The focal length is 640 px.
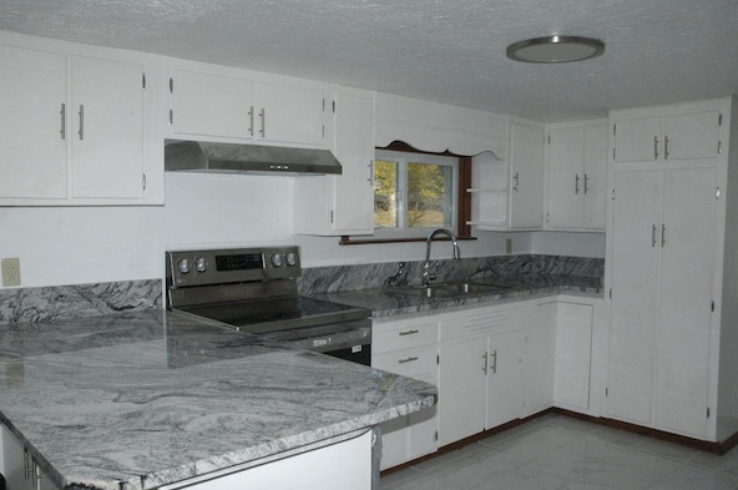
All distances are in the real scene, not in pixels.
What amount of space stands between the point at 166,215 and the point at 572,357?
9.37 ft

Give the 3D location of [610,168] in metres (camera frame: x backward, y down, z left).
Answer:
(-4.20, -0.50, -1.58)

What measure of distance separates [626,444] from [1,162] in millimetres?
3690

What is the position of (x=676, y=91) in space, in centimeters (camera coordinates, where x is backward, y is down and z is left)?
(-353, -84, -169)

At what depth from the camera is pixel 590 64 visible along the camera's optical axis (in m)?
2.88

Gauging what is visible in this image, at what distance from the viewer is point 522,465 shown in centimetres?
359

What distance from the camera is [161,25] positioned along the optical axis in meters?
2.35

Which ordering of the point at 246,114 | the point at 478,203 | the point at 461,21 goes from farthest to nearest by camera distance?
the point at 478,203 > the point at 246,114 > the point at 461,21

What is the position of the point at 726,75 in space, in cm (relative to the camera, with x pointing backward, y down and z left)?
(-312, -82, -173)

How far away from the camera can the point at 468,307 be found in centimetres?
376

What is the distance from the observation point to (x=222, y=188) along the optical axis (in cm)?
336

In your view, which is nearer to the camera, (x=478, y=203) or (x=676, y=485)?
(x=676, y=485)

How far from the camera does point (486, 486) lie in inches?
130

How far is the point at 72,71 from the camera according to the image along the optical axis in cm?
257

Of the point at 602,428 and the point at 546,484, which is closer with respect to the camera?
the point at 546,484

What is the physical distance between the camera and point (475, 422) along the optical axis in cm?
385

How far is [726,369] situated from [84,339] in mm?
3576

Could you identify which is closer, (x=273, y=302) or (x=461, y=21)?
(x=461, y=21)

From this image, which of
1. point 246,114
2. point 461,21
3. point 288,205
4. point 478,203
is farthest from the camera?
point 478,203

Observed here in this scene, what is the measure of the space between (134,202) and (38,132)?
0.47 metres

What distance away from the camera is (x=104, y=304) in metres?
2.93

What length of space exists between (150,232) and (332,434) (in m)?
1.96

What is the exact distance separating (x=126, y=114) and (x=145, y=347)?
1049mm
